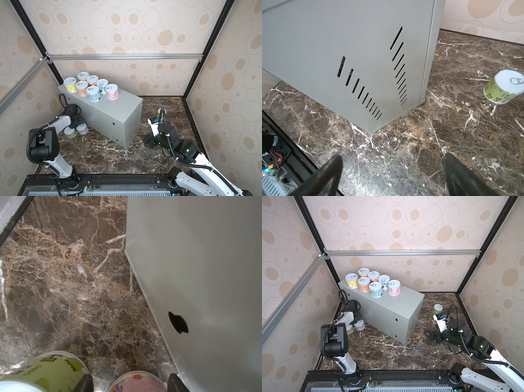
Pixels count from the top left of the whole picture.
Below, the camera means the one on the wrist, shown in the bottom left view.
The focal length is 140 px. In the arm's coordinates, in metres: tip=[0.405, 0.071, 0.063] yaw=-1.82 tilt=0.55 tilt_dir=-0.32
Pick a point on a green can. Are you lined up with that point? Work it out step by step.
Green can: at (45, 373)
Where the gripper would land: (125, 359)
Error right in the picture ≈ -0.061 m
Error up in the picture ≈ 0.005 m (measured parallel to the ground, though from here the point appears below the landing spot)
Picture right, in the arm's axes = (cos(yaw), sin(yaw)) = (cos(-1.82), sin(-1.82)) = (-0.247, -0.969)
Picture up, in the arm's axes = (-sin(yaw), cos(yaw)) = (0.969, -0.247)
Move = error right · picture right + error up · picture up = -0.061 · (-0.247, -0.969) + 0.005 · (0.969, -0.247) = (0.020, 0.058) m
Target = tip + move = (0.405, 0.071) + (0.020, 0.058) = (0.425, 0.129) m
Distance to move = √(0.020² + 0.058²) = 0.061 m
Lined up (within 0.02 m)? 0.061 ≥ 0.02, so no
